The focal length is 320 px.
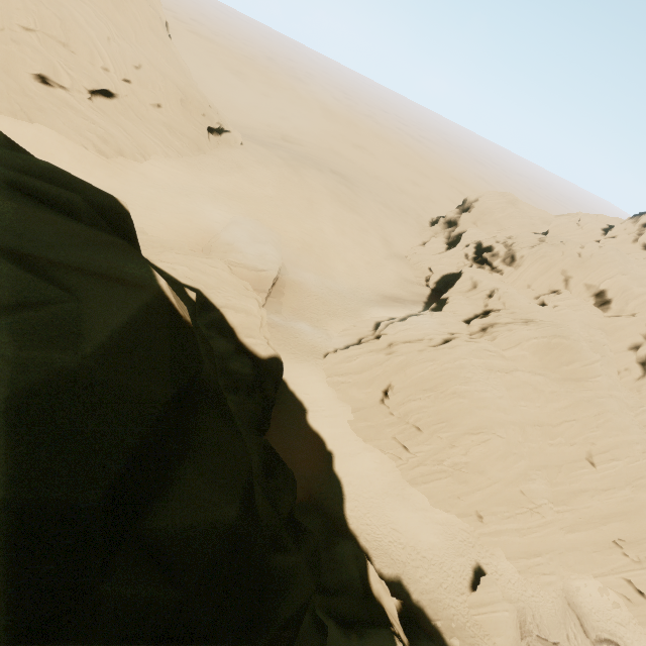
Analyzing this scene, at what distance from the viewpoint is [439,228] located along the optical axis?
78875mm

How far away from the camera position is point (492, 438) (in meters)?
27.4

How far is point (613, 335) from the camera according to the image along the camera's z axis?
133 ft

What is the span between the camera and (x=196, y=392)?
136 inches

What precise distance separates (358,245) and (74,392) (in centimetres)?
5454

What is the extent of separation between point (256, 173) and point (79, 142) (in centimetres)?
2188

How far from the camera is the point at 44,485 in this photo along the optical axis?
1.62m

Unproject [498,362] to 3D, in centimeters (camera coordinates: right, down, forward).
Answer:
(1666, 379, 3073)

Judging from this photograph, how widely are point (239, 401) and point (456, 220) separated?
234 ft

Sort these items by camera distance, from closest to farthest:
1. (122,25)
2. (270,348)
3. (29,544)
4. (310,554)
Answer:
1. (29,544)
2. (310,554)
3. (270,348)
4. (122,25)

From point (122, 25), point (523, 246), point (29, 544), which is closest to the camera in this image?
point (29, 544)

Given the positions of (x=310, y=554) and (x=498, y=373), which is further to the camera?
(x=498, y=373)

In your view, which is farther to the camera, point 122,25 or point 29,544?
point 122,25

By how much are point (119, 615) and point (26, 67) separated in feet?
164

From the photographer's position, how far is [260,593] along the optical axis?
12.2ft

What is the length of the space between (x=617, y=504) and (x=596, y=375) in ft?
37.6

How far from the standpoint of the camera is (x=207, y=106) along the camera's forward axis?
46438 millimetres

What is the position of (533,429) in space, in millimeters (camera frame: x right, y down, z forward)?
(19700, 9968, 30234)

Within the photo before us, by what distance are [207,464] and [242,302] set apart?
62.9 feet

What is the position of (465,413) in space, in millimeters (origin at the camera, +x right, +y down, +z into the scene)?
(12139, 7678, 27453)

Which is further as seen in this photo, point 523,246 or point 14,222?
point 523,246

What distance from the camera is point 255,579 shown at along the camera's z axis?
355 centimetres

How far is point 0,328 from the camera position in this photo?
5.77 feet
